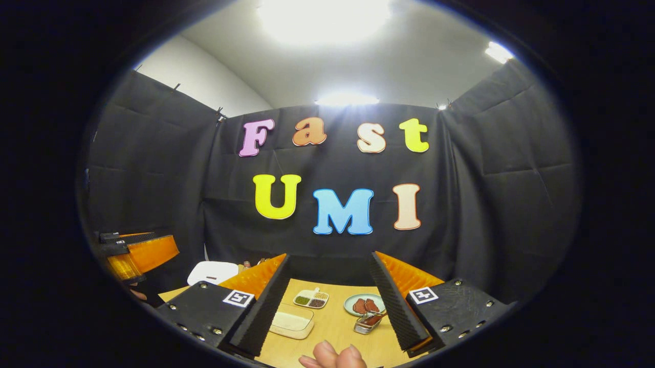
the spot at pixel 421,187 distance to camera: 0.906 m
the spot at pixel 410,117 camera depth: 1.007 m
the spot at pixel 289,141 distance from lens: 1.050 m
